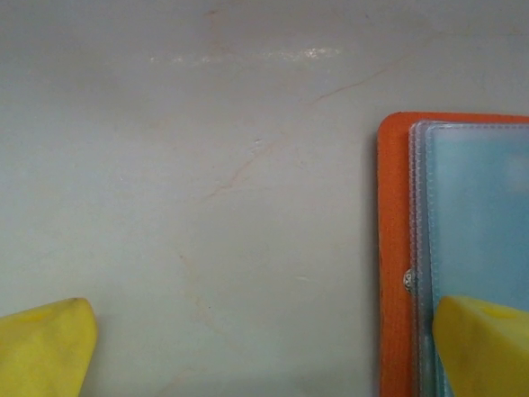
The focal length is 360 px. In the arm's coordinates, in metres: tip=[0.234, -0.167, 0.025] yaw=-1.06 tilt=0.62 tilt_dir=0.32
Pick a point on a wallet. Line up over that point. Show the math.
Wallet: pixel (397, 239)
Spot straight below the gripper: (258, 307)
Gap right in the picture: about 0.041 m
Gap up in the picture: about 0.020 m
Picture right, in the arm's axes = (cos(yaw), sin(yaw)) = (cos(-1.06), sin(-1.06)) = (0.489, -0.872)
Picture up, in the arm's axes = (-sin(yaw), cos(yaw)) = (0.872, 0.489)
Move = gap right * picture right + gap up * picture up = 0.041 * (0.489, -0.872) + 0.020 * (0.872, 0.489) = (0.037, -0.026) m
New position = tip + move = (0.234, -0.167) + (0.037, -0.026) = (0.271, -0.193) m
Length of the move = sqrt(0.037^2 + (-0.026)^2) = 0.045 m
Already lined up (within 0.02 m)? 0.045 >= 0.02, so no
